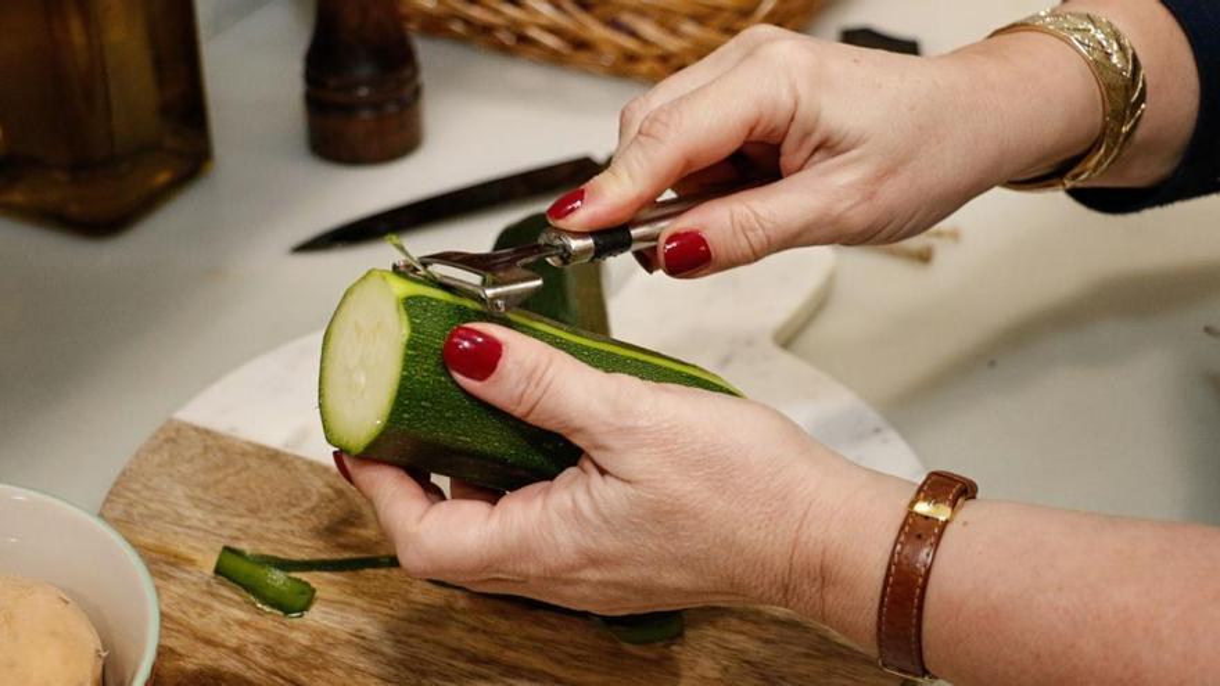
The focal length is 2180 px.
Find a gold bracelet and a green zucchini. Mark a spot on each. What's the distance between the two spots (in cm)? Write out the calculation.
Gold bracelet: pixel (1111, 86), depth ≈ 78.1 cm
Green zucchini: pixel (423, 394), depth ≈ 64.9 cm
Difference in the image plane ≈ 25.8 cm
Depth difference = 78.1 - 64.9 = 13.2 cm
Total distance = sqrt(difference in the image plane^2 + depth difference^2) = sqrt(25.8^2 + 13.2^2) = 29.0 cm
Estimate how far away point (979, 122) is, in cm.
75.1
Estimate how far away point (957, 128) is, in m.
0.746
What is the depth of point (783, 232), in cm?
71.8
